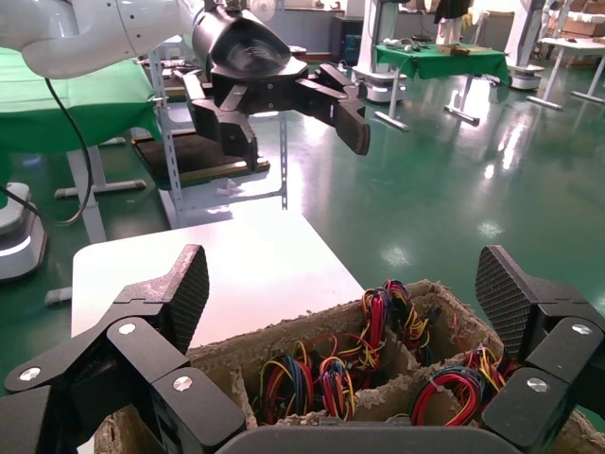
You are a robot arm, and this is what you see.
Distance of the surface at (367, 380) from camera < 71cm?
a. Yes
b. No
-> a
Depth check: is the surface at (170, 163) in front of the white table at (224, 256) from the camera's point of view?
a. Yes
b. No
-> b
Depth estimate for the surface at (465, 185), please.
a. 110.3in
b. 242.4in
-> a
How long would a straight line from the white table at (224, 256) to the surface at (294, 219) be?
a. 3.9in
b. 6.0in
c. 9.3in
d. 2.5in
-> c
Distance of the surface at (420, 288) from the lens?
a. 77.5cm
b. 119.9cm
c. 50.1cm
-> c
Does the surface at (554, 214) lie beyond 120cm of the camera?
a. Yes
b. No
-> a
